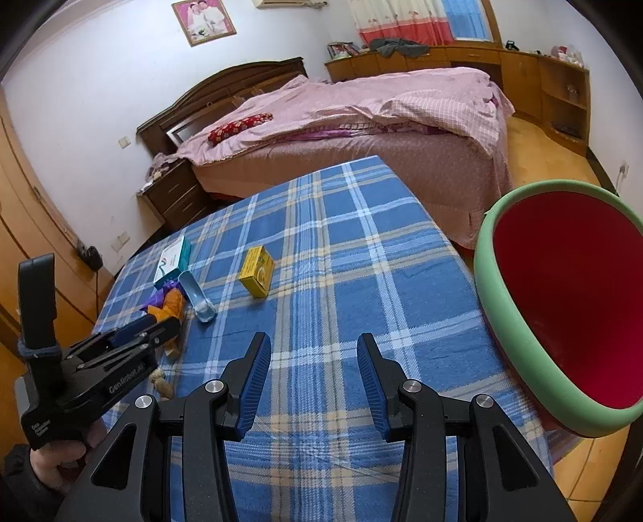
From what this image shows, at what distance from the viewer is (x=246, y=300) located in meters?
0.23

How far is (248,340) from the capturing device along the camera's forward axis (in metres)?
0.19

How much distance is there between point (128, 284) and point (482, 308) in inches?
20.21

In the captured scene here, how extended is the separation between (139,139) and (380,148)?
193.5 cm

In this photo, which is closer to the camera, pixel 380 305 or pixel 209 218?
pixel 380 305

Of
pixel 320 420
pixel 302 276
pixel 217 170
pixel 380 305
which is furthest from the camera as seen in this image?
pixel 217 170

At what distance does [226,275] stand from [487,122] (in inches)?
29.07

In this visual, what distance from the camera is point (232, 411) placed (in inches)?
2.72

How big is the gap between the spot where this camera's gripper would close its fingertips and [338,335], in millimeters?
44

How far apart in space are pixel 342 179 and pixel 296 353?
0.25m

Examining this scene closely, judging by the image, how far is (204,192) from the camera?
5.652 ft

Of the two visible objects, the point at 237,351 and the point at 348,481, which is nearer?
the point at 348,481

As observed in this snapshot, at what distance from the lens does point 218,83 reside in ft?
5.52

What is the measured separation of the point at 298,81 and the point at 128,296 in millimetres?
2799

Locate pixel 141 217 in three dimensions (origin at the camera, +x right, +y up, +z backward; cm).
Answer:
(-145.6, 48.4, -166.5)

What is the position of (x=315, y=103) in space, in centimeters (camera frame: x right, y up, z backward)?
(-0.2, 102.4, -123.2)

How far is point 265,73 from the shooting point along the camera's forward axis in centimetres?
196.4

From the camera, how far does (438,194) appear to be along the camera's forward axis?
65.7 cm

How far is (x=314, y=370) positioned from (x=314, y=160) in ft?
2.87

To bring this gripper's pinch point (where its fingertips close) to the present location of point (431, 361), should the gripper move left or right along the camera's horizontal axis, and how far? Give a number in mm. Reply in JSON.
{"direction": "right", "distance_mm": 69}

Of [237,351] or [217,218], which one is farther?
[217,218]

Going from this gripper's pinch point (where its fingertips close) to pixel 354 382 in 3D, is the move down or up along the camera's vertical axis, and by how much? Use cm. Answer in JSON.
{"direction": "down", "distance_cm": 3.0}

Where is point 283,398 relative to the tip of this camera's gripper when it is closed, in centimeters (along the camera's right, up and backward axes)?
(-2.3, -4.6, -2.2)

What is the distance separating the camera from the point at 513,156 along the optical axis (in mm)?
1069

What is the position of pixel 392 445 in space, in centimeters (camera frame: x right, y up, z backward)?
(4.2, -9.4, -10.9)

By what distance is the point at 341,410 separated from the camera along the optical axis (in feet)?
0.44

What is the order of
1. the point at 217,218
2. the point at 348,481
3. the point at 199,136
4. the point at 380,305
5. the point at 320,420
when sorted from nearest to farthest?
1. the point at 348,481
2. the point at 320,420
3. the point at 380,305
4. the point at 217,218
5. the point at 199,136
